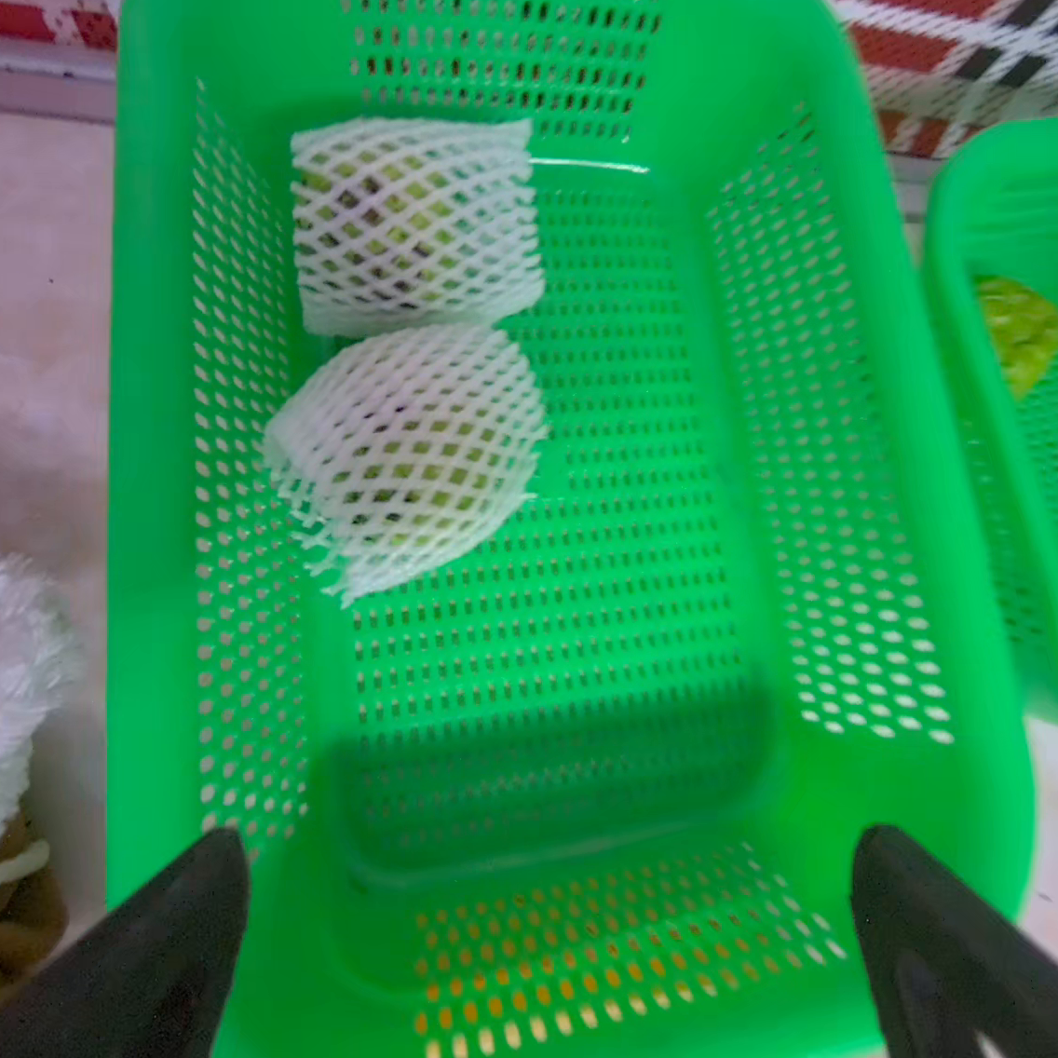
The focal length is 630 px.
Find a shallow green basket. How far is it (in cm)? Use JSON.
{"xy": [549, 773], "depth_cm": 26.5}
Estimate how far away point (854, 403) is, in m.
0.248
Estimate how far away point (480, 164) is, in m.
0.241
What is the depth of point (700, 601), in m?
0.294
